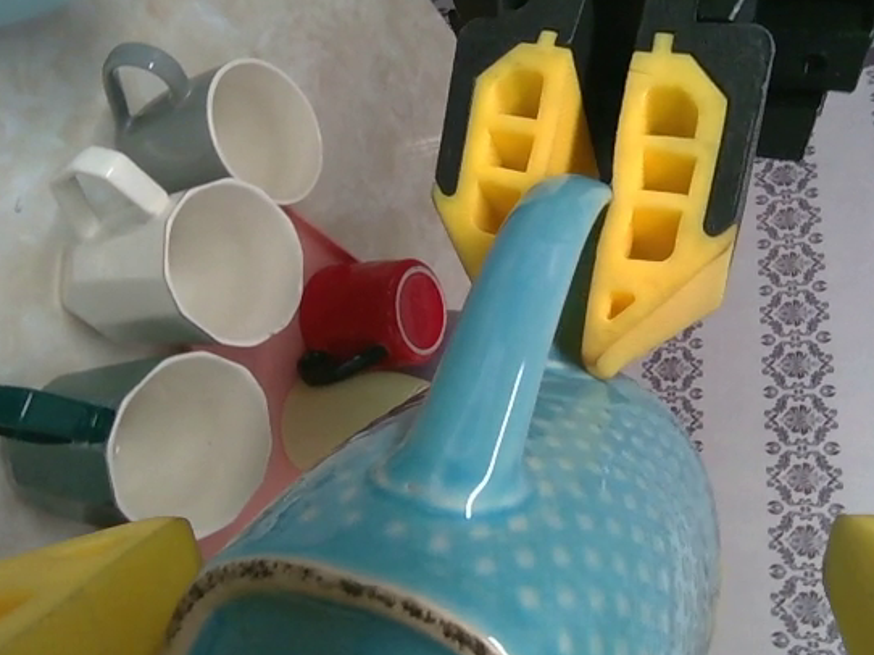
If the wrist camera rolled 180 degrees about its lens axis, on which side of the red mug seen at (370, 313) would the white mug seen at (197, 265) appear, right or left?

right

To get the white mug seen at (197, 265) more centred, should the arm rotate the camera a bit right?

no

